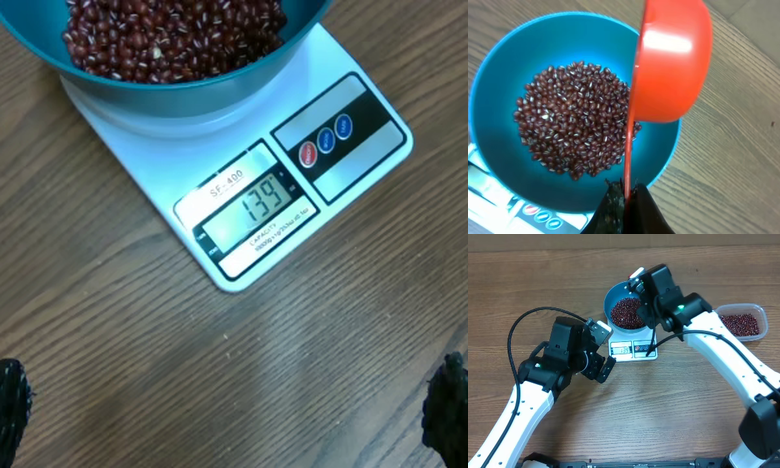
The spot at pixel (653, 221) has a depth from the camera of 0.060 m.
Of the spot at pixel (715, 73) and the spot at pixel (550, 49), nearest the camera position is the spot at pixel (550, 49).
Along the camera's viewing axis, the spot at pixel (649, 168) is 0.193 m out.
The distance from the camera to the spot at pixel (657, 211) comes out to 0.066 m.
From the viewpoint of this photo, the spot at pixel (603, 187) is 0.207 m away.
